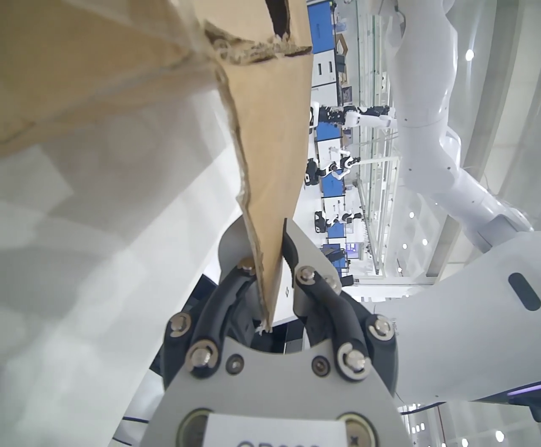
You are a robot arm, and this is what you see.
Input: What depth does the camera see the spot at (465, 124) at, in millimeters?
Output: 4864
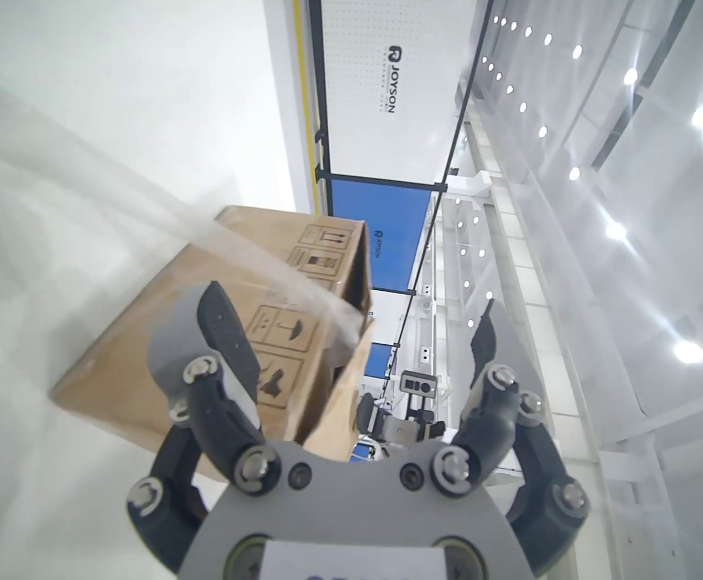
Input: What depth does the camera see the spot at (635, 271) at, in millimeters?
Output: 4293
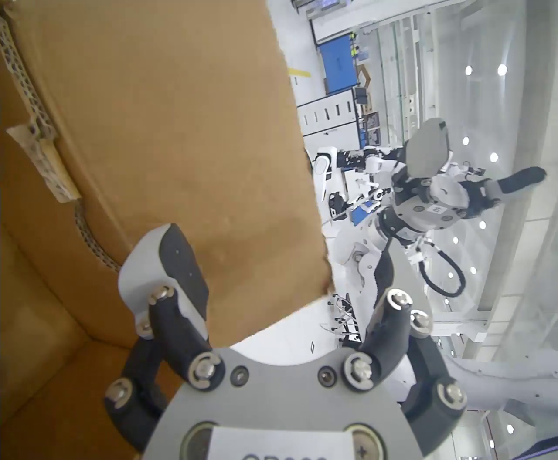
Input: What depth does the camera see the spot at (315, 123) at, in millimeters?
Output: 2580
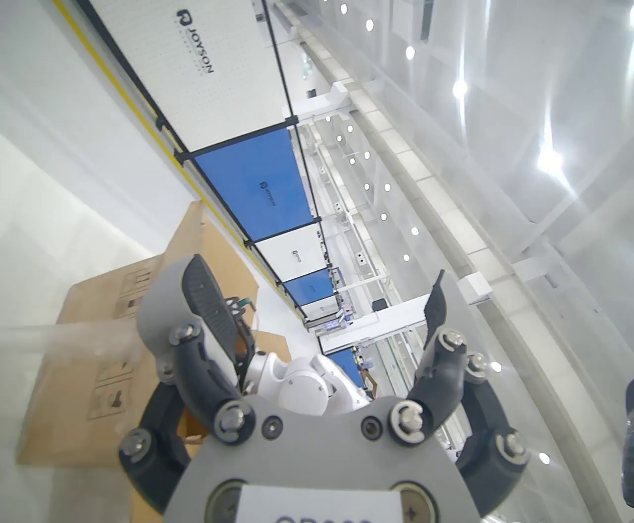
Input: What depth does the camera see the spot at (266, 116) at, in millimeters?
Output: 2054
